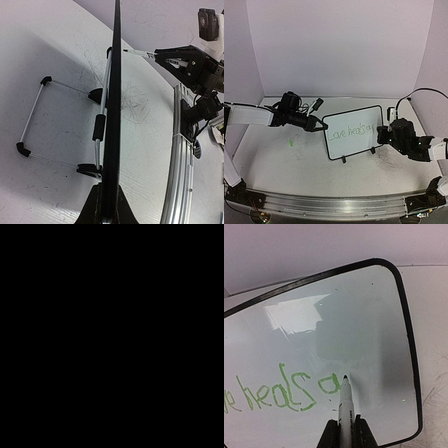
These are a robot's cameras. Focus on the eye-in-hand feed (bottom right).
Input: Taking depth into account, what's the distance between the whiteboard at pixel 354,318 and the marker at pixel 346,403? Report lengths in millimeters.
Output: 68 millimetres.
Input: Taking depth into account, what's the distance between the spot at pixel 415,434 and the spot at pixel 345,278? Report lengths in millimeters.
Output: 191 millimetres.
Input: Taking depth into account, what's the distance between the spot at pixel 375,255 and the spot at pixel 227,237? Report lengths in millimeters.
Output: 563 millimetres.
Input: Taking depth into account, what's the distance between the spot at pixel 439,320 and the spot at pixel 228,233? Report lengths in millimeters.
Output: 742 millimetres.
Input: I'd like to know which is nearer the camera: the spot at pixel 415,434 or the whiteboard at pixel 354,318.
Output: The whiteboard at pixel 354,318.
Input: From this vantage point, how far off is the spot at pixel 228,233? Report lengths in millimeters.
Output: 511 millimetres.
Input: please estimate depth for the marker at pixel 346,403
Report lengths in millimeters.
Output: 110 millimetres.
